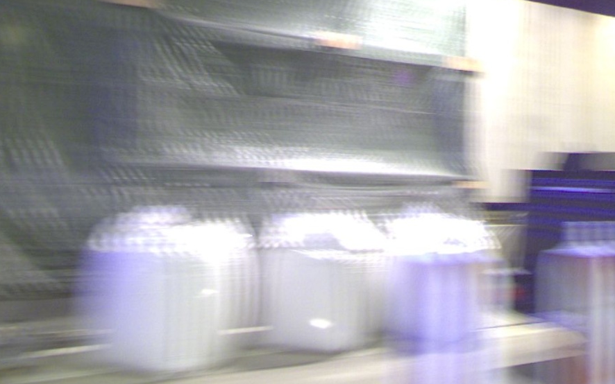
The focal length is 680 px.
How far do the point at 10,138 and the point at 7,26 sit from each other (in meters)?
0.92

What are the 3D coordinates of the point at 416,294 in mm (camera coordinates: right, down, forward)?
(1018, 910, 6239)

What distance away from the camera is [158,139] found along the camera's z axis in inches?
266

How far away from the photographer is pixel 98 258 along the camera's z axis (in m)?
5.33

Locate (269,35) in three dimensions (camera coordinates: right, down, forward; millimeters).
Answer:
(-373, -1564, 7133)

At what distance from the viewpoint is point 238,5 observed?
23.4ft

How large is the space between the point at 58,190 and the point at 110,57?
1.25 meters

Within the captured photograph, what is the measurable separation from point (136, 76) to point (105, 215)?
1.28 m

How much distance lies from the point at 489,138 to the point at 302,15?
276 centimetres

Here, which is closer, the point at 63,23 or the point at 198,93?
the point at 63,23

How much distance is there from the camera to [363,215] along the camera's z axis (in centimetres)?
757

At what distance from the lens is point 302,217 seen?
606 cm

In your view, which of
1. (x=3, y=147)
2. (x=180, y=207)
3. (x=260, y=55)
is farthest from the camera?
(x=260, y=55)

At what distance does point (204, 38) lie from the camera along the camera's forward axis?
691 cm

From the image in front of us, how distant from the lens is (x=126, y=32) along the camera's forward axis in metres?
6.53

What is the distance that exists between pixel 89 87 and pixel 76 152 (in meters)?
0.59

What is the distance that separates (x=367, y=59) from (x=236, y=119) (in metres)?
1.63

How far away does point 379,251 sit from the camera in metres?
6.60

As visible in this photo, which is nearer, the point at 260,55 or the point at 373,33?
the point at 260,55

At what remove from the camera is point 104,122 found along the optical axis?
654 cm

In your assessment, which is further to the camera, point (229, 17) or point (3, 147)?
point (229, 17)

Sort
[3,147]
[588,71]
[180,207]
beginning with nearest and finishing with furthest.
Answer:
[3,147]
[180,207]
[588,71]

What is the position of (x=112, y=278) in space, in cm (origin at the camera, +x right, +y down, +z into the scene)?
(-141, 61, 523)
